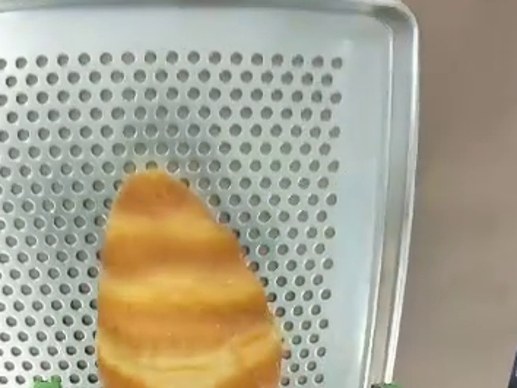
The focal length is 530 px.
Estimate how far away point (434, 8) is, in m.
0.196
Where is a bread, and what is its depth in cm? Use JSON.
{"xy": [187, 340], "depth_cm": 17.1}
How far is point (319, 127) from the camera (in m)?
0.204
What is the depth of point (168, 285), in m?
0.172
